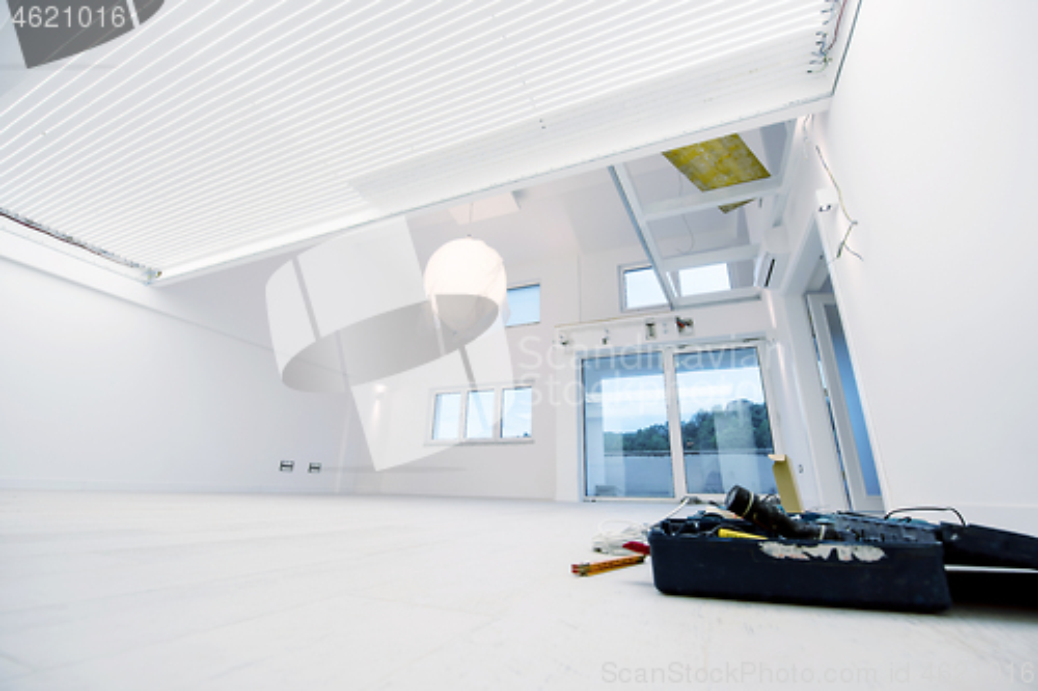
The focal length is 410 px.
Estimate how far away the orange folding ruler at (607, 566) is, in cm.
96.4
